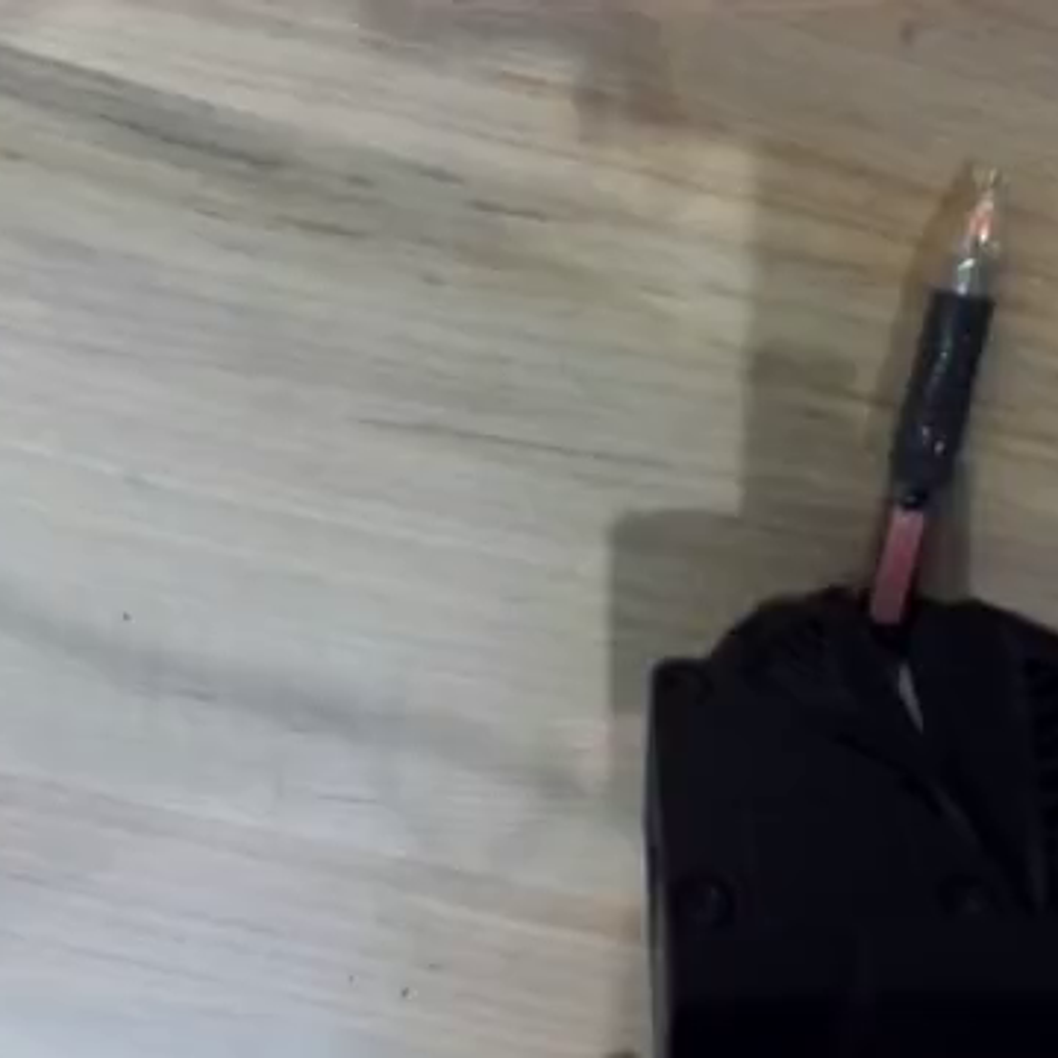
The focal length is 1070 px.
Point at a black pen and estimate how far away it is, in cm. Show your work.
Location: (930, 424)
Endpoints: (882, 625), (992, 171)
Size in pixels = sqrt((992 - 882)^2 + (625 - 171)^2) = 467 px
Physical size: about 8.4 cm
Depth = focal length * physical size / size in pixels = 1070 * 8.4 / 467 = 19.2 cm
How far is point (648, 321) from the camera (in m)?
0.189
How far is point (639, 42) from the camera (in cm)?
17.4
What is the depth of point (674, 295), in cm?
18.8
